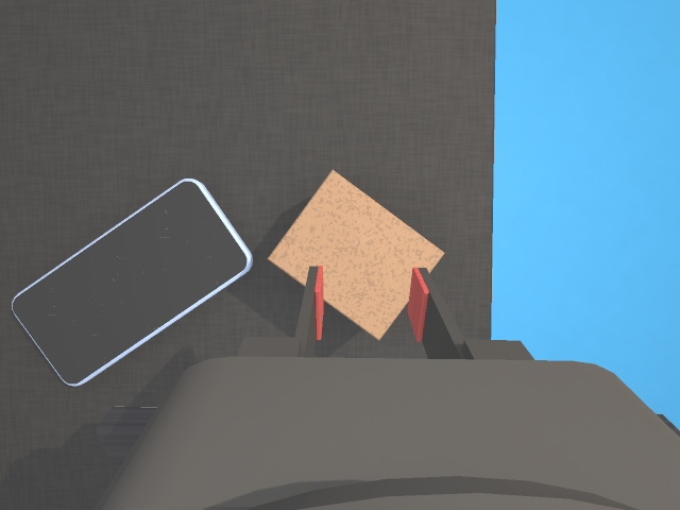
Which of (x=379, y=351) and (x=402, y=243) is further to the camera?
(x=379, y=351)

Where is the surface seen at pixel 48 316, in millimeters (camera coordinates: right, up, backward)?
(-190, -40, -211)

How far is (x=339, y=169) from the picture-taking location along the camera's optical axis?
0.215 metres

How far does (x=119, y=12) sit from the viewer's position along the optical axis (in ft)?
0.692

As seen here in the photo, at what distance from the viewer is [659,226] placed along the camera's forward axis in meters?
0.983

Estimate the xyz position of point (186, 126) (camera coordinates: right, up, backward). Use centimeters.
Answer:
(-10.1, 8.4, -21.4)

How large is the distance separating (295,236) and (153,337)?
130 mm

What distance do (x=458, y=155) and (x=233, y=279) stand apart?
16.9cm

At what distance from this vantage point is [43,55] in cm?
21.2

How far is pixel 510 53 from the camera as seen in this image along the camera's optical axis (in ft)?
3.155

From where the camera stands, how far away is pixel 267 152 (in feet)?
0.705

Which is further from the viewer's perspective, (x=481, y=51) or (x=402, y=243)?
(x=481, y=51)

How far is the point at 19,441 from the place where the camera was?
22.3cm

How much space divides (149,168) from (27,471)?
22.5 centimetres

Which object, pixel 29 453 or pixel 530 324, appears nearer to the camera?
pixel 29 453

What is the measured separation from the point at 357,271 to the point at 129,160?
17.0 centimetres

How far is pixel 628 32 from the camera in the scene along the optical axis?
95.9cm
